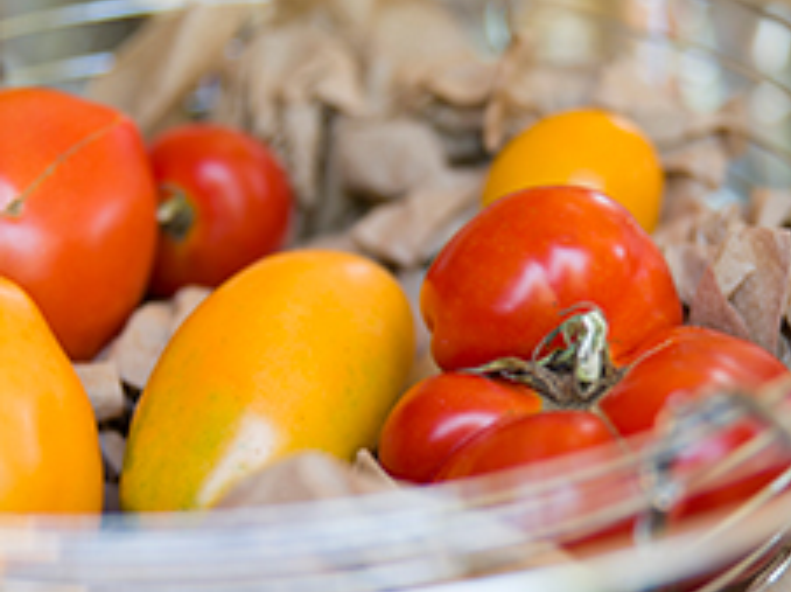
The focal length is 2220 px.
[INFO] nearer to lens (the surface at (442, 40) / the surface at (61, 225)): surface at (61, 225)
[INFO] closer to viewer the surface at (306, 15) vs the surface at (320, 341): surface at (320, 341)
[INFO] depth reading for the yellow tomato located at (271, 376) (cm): 49
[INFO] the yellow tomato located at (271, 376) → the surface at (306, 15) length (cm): 18
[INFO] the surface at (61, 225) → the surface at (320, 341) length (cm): 7
